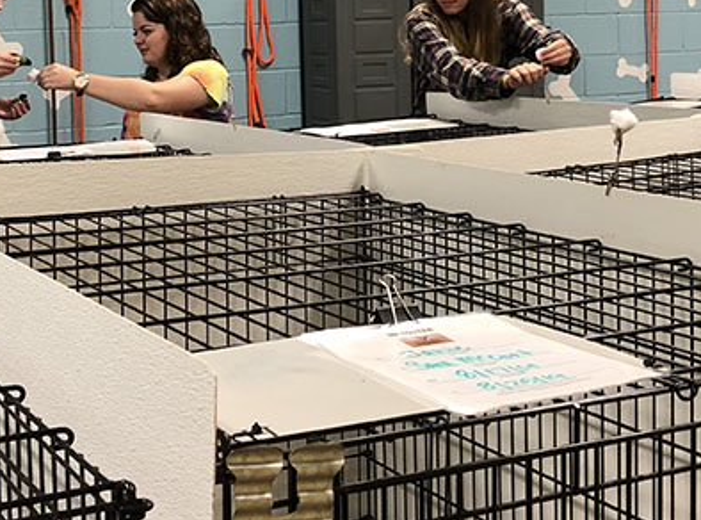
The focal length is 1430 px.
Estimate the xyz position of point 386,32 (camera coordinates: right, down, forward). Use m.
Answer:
(0.15, -0.92, 5.78)

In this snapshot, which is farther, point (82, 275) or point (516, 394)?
point (82, 275)

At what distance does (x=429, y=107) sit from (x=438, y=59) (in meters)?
0.30

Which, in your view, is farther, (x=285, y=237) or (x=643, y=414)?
(x=285, y=237)

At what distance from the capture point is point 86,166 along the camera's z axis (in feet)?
8.22

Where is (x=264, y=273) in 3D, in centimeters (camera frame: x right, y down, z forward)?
(-12, 2, 204)

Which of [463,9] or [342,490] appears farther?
[463,9]

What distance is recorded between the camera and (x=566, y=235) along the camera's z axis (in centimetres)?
214

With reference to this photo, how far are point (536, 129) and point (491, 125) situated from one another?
5.8 inches

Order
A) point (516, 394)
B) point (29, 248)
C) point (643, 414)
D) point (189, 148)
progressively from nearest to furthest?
point (516, 394) → point (643, 414) → point (29, 248) → point (189, 148)

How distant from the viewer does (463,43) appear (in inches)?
155

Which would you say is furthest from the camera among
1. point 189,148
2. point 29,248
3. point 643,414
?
point 189,148

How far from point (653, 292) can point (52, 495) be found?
85 centimetres

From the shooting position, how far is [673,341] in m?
1.72

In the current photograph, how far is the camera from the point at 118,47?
5.71 metres

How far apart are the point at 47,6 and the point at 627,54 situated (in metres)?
2.82

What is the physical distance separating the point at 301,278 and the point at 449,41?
1.37m

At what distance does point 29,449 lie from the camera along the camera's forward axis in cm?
131

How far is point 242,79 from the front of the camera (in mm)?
5940

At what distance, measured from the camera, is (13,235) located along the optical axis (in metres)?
2.33

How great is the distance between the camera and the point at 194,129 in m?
3.32

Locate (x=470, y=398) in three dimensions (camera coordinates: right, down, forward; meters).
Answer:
(0.11, 0.13, 1.31)

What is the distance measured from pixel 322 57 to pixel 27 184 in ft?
11.4
